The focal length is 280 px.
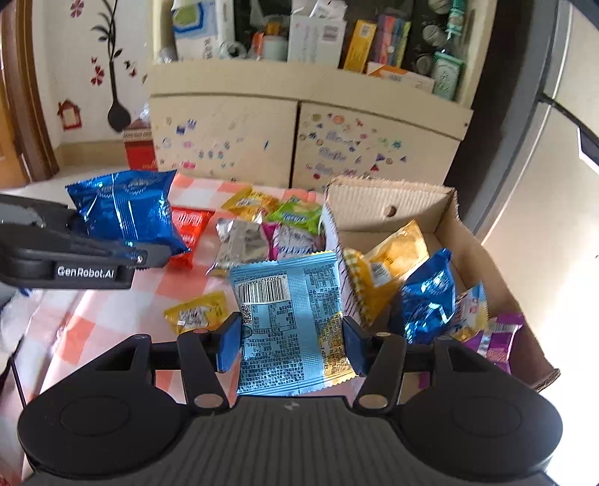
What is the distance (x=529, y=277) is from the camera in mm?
397

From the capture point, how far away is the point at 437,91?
13.61 inches

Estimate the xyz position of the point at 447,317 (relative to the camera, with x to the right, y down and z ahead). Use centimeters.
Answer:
(12.3, 4.9, 19.1)

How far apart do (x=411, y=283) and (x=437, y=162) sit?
0.293 metres

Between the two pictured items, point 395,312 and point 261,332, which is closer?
point 261,332

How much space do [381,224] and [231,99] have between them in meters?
0.294

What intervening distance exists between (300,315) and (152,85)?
0.454 m

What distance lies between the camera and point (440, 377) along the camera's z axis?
0.201 ft

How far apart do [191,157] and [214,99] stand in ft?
0.400

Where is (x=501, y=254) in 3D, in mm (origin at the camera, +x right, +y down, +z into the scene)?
(362, -1, 380)

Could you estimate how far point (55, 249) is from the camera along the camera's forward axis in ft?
0.307

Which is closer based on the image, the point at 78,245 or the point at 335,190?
the point at 78,245

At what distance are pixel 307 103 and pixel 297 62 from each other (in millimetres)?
67

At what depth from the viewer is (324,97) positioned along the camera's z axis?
1.172 feet

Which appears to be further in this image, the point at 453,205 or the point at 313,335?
the point at 453,205

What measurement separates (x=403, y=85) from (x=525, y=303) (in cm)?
51.7

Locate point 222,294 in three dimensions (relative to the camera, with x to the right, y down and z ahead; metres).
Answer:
(-0.073, 0.041, 0.290)

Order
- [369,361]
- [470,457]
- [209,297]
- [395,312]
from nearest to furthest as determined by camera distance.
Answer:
[470,457], [369,361], [395,312], [209,297]

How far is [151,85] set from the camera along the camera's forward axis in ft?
1.184

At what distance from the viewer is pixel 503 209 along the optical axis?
0.329 m

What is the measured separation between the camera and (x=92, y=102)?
81.9cm

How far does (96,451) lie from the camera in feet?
0.109

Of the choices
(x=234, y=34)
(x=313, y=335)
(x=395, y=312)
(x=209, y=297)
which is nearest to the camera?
(x=313, y=335)
